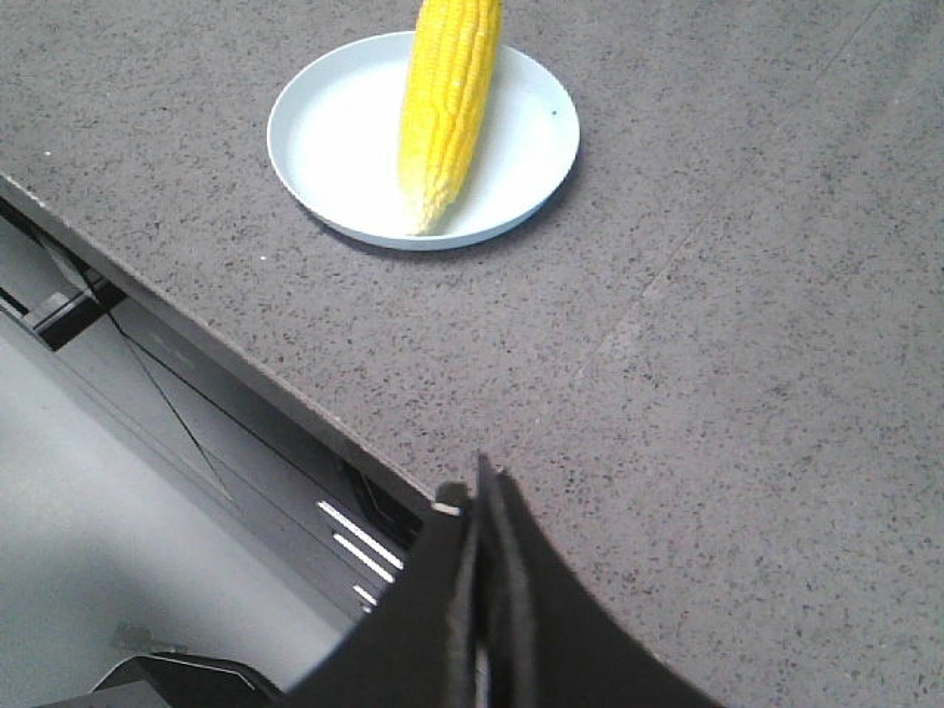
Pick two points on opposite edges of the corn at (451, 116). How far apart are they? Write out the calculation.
Physical size ≈ 4.5 cm
Endpoints: (403, 108), (480, 121)
Size in the image = √((480 - 403)² + (121 - 108)²) = 78 px
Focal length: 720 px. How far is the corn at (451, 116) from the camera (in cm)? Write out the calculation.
Depth = focal length × physical size / size in the image = 720 × 4.5 / 78 = 41.5 cm
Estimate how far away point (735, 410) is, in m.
0.35
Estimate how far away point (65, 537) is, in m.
1.16
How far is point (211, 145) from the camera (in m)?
0.45
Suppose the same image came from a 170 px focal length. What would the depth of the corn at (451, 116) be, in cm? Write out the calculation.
Depth = focal length × physical size / size in the image = 170 × 4.5 / 78 = 9.8 cm
